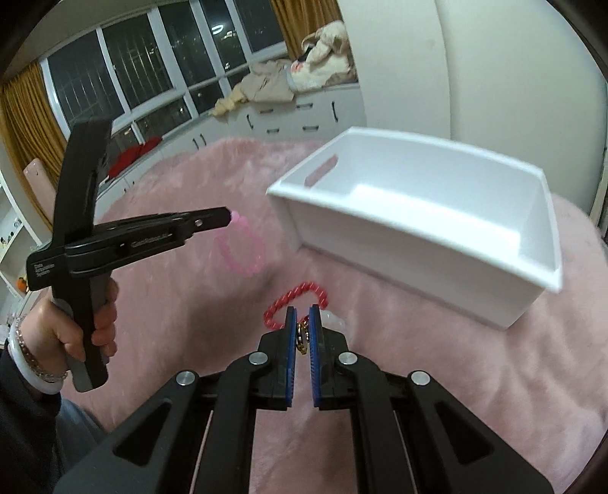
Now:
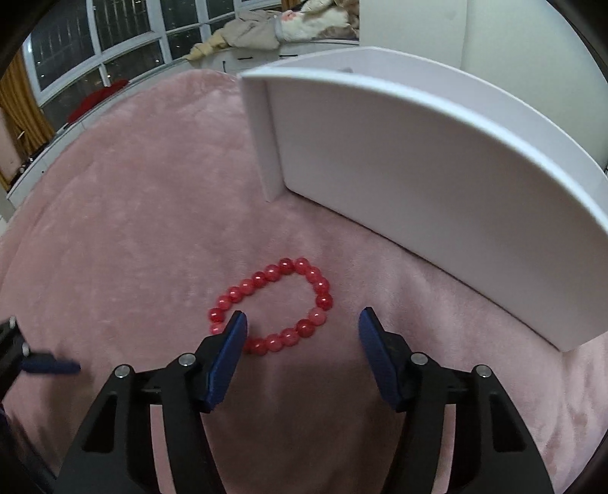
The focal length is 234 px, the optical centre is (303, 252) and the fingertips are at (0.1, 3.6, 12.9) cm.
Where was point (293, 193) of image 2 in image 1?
[307, 246]
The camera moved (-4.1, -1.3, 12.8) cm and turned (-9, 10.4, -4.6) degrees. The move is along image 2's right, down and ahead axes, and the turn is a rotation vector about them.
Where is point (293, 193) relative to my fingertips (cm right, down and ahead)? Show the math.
Match in image 1: (307, 246)
Lens distortion: small
Without the rotation = (307, 246) rotated by (9, -10.4, 4.6) degrees = (266, 207)
Parallax in x = 266 - 293 = -27 px
Pixels from centre = 266 - 303 = -37 px
Depth = (focal length * move right - pixels from centre * move ahead) / parallax = (234 * (-4.1) - (-37) * 12.8) / (-27) = (-959.4 - (-473.6)) / (-27) = -485.8 / (-27) = 18.0 cm
Right of the camera: about -0.8 cm
Down from the camera: about -4.7 cm
Offset = (right, down, depth) - fingertips = (-0.8, -4.7, 18.0) - (0.1, 3.6, 12.9) = (-0.9, -8.3, 5.1) cm
Between the fingers? no
